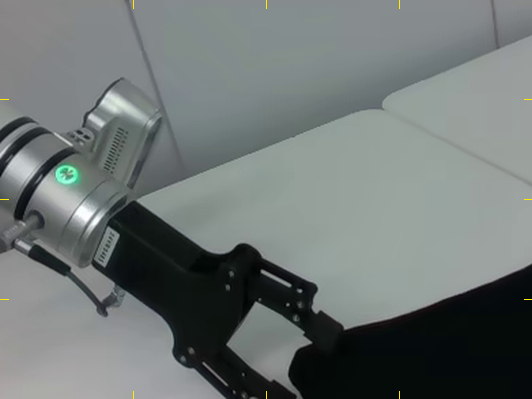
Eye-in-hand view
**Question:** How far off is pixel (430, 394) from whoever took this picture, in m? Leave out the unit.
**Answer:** 0.49

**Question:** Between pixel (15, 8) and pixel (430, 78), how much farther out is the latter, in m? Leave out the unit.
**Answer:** 0.18

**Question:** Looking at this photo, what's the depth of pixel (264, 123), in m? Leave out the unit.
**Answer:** 0.92

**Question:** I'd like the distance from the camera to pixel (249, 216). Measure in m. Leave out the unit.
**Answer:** 0.74

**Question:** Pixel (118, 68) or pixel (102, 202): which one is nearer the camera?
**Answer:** pixel (102, 202)

